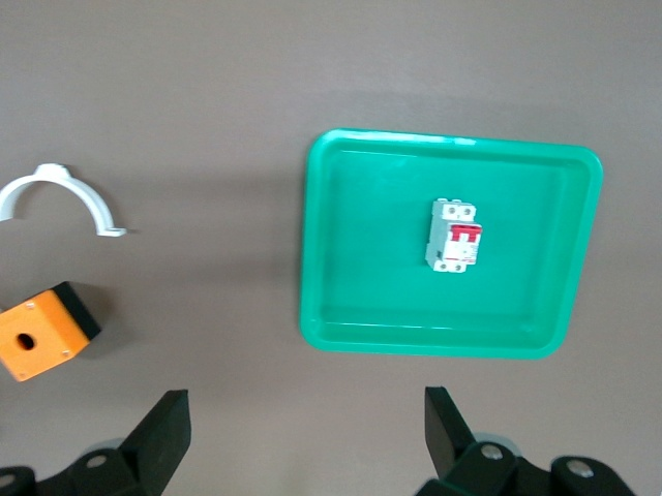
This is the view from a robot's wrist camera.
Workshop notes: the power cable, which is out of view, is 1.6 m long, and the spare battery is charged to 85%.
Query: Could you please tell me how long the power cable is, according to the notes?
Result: The power cable is 1.6 m long.
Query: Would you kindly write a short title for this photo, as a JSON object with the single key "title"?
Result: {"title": "Robot Gripper Facing a Workspace of Parts"}
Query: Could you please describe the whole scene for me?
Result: A green tray holding a small white circuit breaker with a red switch rests on a plain grey surface. To its left are a white curved piece and an orange and black block with a dark round hole. Two black gripper fingers reach in from the bottom edge.
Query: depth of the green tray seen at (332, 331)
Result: 49.9 centimeters.
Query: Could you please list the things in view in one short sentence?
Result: In view are a green tray, a white and red circuit breaker, a white curved piece, an orange and black block, and two black gripper fingers.
